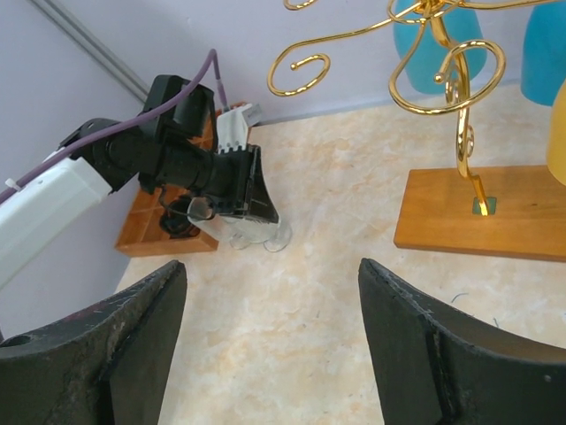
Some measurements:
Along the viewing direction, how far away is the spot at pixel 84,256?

In this image, the depth of the spot at pixel 84,256 is roughly 81.2 centimeters.

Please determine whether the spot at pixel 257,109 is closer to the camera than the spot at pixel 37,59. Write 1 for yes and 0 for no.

1

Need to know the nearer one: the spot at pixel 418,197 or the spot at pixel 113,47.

Depth-wise, of the spot at pixel 418,197 and the spot at pixel 113,47, the nearer is the spot at pixel 418,197.

